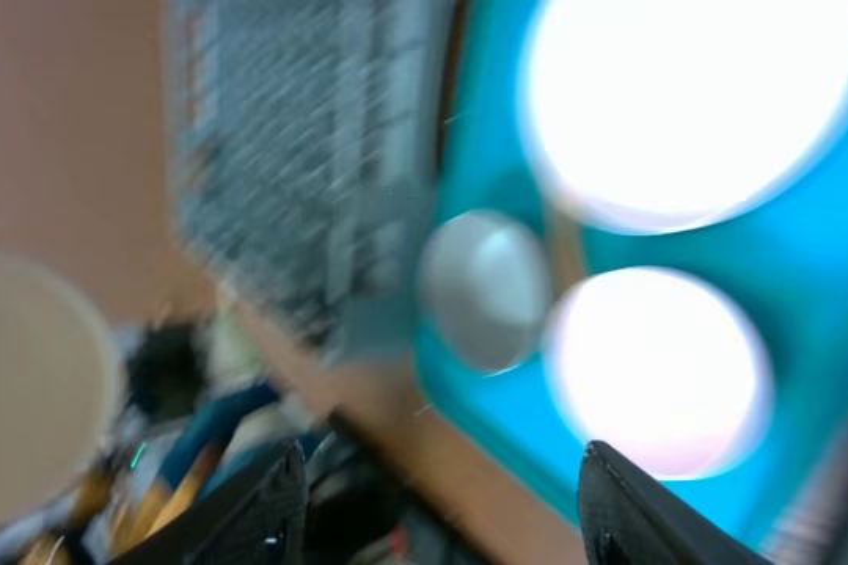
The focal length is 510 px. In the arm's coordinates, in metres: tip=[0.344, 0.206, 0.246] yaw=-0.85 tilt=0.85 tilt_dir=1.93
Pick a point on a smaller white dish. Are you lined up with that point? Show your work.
Smaller white dish: pixel (484, 269)
Spot straight below the gripper: (793, 298)
Offset right in the image ~ -0.211 m
Offset up in the image ~ -0.005 m (measured in the arm's xy plane; from this camera angle, the point appears above the landing spot)
Image right, in the arm's axes = (cos(yaw), sin(yaw)) = (cos(-0.85), sin(-0.85)) = (0.660, -0.751)
Image up, in the arm's axes = (-sin(yaw), cos(yaw)) = (0.751, 0.660)
Move = offset right * image right + offset up * image up = -0.211 * (0.660, -0.751) + (-0.005) * (0.751, 0.660) = (-0.143, 0.155) m
Goal = tip + move = (0.344, 0.206) + (-0.143, 0.155) = (0.201, 0.361) m
Length of the move = sqrt((-0.143)**2 + 0.155**2) = 0.211 m
Lined up (within 0.02 m)? 0.211 >= 0.02, so no
